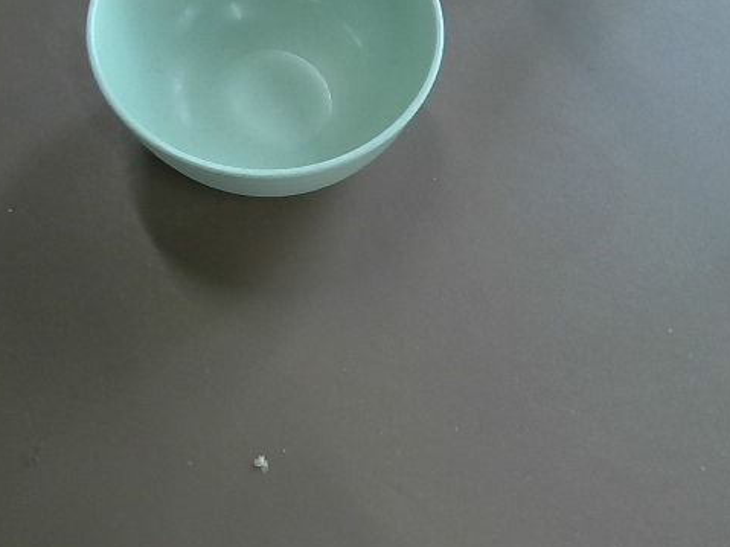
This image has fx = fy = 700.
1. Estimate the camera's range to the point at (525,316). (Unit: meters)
0.293 m.
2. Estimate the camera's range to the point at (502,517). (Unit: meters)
0.265 m.
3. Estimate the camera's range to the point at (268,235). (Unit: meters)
0.294 m.
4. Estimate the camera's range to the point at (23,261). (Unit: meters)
0.279 m.
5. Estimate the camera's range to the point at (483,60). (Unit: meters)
0.335 m.
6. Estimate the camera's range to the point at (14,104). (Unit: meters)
0.303 m.
